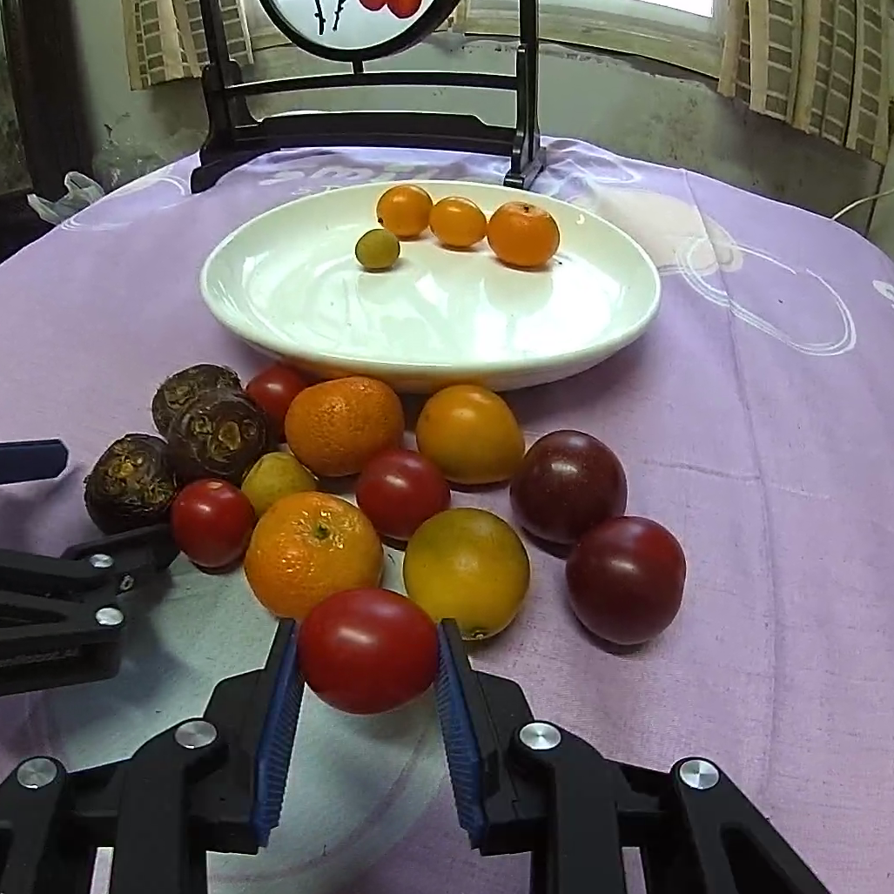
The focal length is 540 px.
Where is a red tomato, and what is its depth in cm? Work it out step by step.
Pixel: (367, 648)
Endpoints: (365, 587), (370, 714)
Apparent size = sqrt((370 - 365)**2 + (714 - 587)**2) = 127 px
Actual size ~ 2.7 cm
Depth = focal length * actual size / apparent size = 540 * 2.7 / 127 = 11.5 cm
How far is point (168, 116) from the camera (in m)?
1.12
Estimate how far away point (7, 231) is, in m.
1.34
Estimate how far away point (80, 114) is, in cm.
112.9
